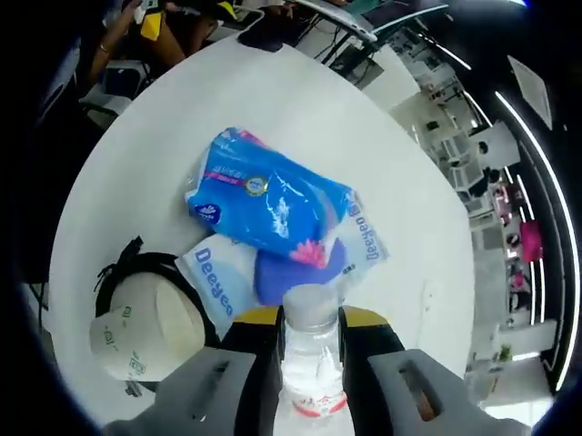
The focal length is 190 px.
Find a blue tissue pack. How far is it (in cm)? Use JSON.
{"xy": [257, 197], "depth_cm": 14.4}
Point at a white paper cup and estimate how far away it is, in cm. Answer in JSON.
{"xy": [166, 315], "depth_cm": 11.9}
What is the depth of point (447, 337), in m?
0.367
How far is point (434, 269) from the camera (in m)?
0.376
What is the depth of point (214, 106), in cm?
19.5
